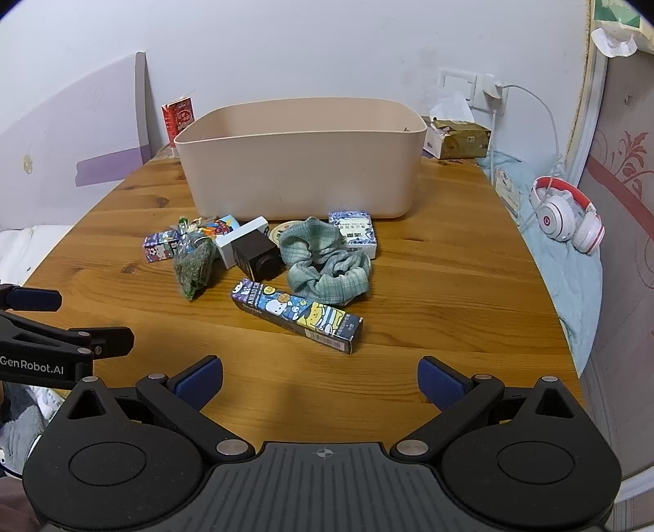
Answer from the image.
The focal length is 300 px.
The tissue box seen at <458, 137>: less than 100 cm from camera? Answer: Yes.
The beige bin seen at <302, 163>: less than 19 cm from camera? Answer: No.
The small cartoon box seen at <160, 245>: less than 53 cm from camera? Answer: Yes.
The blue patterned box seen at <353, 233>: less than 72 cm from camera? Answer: Yes.
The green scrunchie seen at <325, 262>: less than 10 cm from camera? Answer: No.
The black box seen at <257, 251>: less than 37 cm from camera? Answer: Yes.
